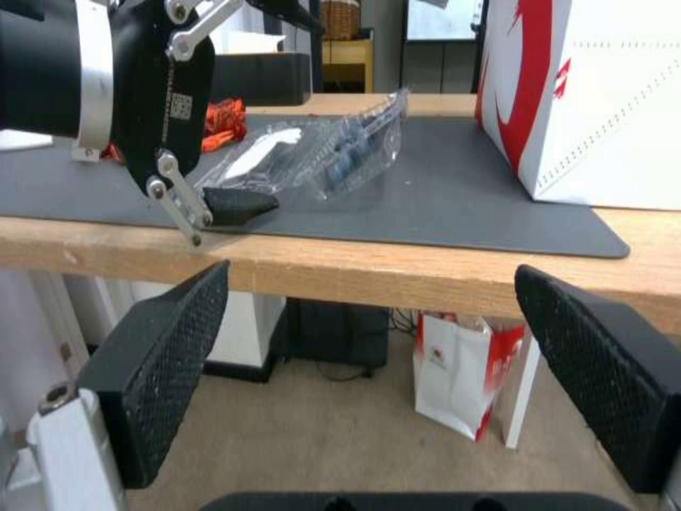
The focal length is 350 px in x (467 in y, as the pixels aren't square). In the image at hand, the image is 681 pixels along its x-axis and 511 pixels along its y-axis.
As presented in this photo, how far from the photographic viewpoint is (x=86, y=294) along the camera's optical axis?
1183mm

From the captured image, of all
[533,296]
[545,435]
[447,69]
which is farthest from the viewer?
[447,69]

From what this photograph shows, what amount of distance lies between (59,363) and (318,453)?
2.897 feet

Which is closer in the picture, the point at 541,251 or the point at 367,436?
the point at 541,251

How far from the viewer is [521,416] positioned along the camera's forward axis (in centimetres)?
99.4

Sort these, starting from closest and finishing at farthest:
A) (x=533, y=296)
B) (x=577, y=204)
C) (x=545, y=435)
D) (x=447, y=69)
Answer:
(x=533, y=296)
(x=577, y=204)
(x=545, y=435)
(x=447, y=69)

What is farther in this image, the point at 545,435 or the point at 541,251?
the point at 545,435

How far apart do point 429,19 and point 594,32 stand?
7.682 ft

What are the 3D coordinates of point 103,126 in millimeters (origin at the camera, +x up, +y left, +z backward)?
(47, 113, -161)

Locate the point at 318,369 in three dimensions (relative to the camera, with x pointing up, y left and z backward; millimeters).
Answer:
(-309, 89, -1288)

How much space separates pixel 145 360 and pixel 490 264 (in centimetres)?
21.5

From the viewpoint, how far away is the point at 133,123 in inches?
6.96

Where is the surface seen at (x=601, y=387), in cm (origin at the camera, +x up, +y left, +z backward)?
(-2.2, -6.0, -7.9)

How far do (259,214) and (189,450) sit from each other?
1.039 meters

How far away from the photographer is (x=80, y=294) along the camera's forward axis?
118.8 centimetres

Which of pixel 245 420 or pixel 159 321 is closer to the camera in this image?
pixel 159 321

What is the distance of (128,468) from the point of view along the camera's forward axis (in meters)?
0.071

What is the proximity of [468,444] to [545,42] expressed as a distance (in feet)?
3.209

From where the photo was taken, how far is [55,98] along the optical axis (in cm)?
14.8

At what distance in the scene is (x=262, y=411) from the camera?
117.1 cm

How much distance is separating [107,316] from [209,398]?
41.7 centimetres

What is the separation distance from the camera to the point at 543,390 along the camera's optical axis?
118.7 cm

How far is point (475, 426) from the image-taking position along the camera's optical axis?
1043mm
